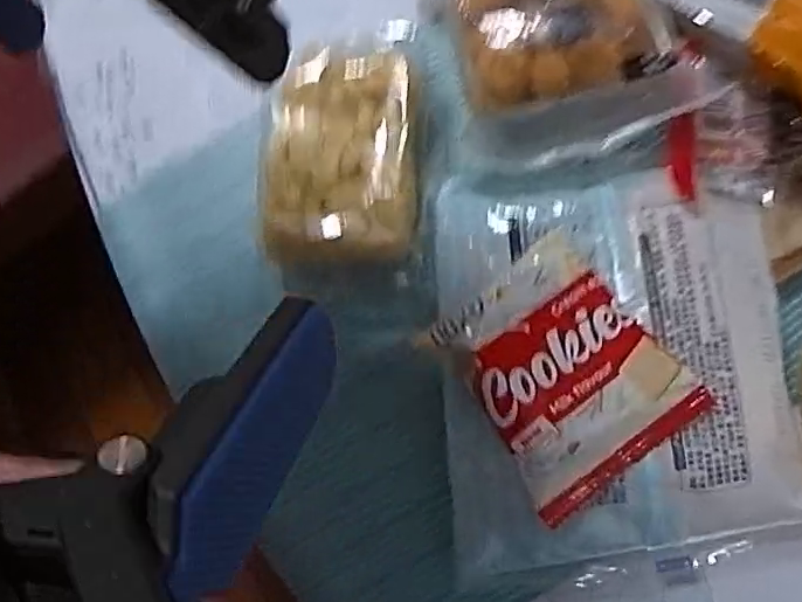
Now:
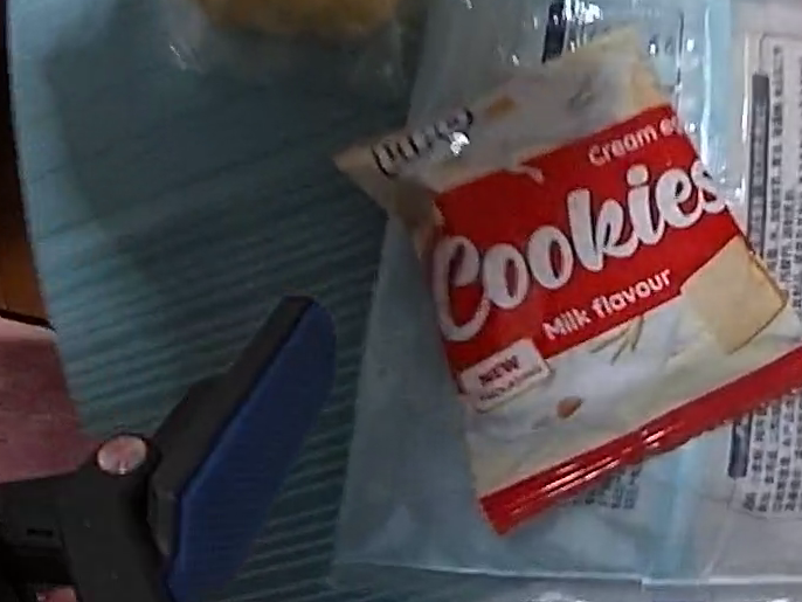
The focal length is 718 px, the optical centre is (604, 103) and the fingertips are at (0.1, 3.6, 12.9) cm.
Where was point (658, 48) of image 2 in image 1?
[578, 232]
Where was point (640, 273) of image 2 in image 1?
[594, 367]
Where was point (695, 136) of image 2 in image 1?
[609, 283]
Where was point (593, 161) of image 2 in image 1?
[555, 313]
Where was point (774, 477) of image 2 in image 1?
[704, 465]
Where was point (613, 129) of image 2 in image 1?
[561, 292]
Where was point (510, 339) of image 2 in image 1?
[532, 418]
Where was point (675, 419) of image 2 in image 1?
[635, 443]
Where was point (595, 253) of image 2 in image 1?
[567, 362]
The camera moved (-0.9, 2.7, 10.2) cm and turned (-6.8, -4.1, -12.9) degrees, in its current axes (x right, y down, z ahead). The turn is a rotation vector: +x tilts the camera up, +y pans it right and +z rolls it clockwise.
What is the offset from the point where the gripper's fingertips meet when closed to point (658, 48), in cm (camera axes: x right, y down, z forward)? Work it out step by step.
Match in image 1: (578, 232)
Lens distortion: small
Without the rotation = (578, 232) rotated by (6.8, 4.1, 12.9) degrees = (611, 143)
Disparity in y = 143 - 48 = 95 px
Pixels from centre = 143 - 103 = 40 px
Depth = (focal length * move down - pixels from centre * move ahead) / disparity = (718 * 2.7 - 40 * 10.2) / 95 = (1938.6 - 408) / 95 = 1530.6 / 95 = 16.1 cm
Right of the camera = (x - centre x) * depth / focal length = (658 - 604) * 16.1 / 718 = 1.2 cm
Down from the camera = (y - centre y) * depth / focal length = (48 - 103) * 16.1 / 718 = -1.2 cm
From the fingertips = (right, down, depth) - fingertips = (1.2, -1.2, 16.1) - (0.1, 3.6, 12.9) = (1.1, -4.8, 3.2) cm
If I closed now, would that point be between the fingertips? no
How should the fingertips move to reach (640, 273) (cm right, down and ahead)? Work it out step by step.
Match in image 1: (594, 367)
Lens distortion: small
Without the rotation = (594, 367) rotated by (6.8, 4.1, 12.9) degrees = (597, 271)
Disparity in x = 597 - 640 = -43 px
Pixels from centre = 597 - 604 = -7 px
Depth = (focal length * move right - pixels from centre * move ahead) / disparity = (718 * (-0.9) - (-7) * 10.2) / (-43) = (-646.2 - (-71.4)) / (-43) = -574.8 / (-43) = 13.4 cm
Right of the camera = (x - centre x) * depth / focal length = (640 - 604) * 13.4 / 718 = 0.7 cm
Down from the camera = (y - centre y) * depth / focal length = (273 - 103) * 13.4 / 718 = 3.2 cm
From the fingertips = (right, down, depth) - fingertips = (0.7, 3.2, 13.4) - (0.1, 3.6, 12.9) = (0.6, -0.4, 0.5) cm
If I closed now, would that point be between the fingertips? maybe
